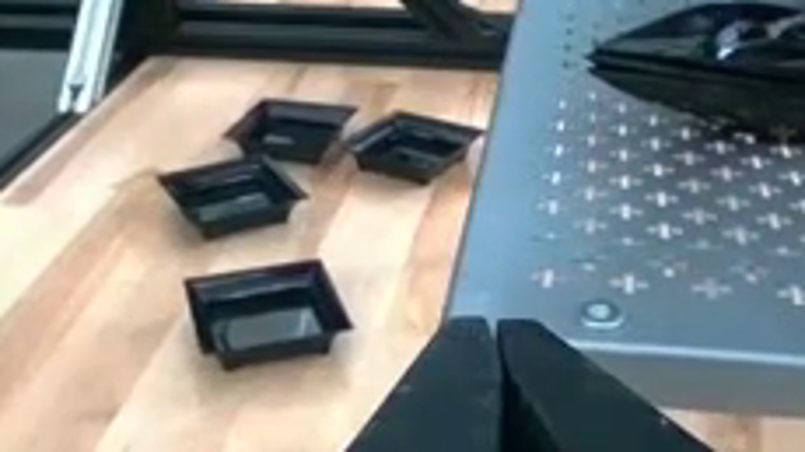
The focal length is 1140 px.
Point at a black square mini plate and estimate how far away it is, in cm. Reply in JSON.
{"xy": [285, 134], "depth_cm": 65.6}
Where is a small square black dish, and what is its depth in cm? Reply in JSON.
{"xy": [267, 313], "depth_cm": 48.0}
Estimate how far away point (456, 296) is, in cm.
21.7
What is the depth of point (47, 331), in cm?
48.9
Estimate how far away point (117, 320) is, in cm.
49.8
